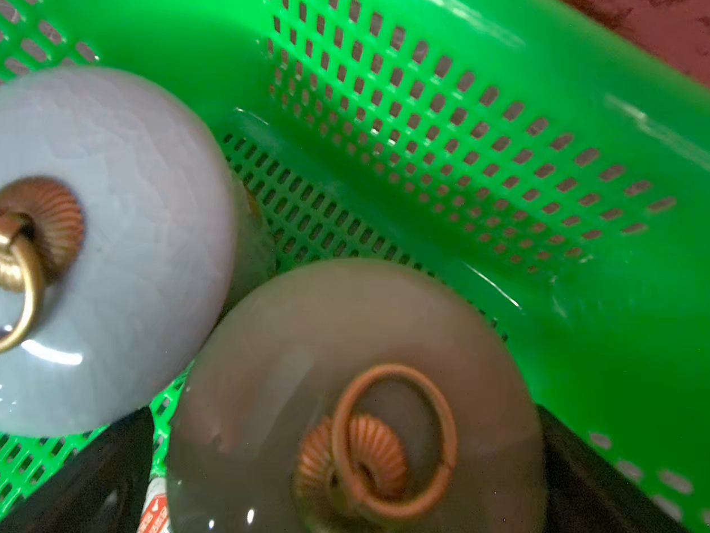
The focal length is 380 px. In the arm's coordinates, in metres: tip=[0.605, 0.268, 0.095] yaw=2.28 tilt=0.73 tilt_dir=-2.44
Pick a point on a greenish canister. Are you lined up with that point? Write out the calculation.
Greenish canister: pixel (355, 352)
Going straight down, the gripper lands at: (328, 432)
Offset right in the image ≈ 0.005 m
Offset up in the image ≈ 0.020 m
Image right, in the arm's axes = (cos(yaw), sin(yaw)) = (cos(2.28), sin(2.28)) = (-0.651, 0.759)
Image up, in the arm's axes = (-sin(yaw), cos(yaw)) = (-0.759, -0.651)
Move = offset right × image right + offset up × image up = 0.005 × (-0.651, 0.759) + 0.020 × (-0.759, -0.651) = (-0.018, -0.009) m
New position = tip + move = (0.605, 0.268) + (-0.018, -0.009) = (0.587, 0.259) m
Distance to move = √((-0.018)² + (-0.009)²) = 0.02012 m
Lined up (within 0.02 m)? 0.02012 ≥ 0.02, so no
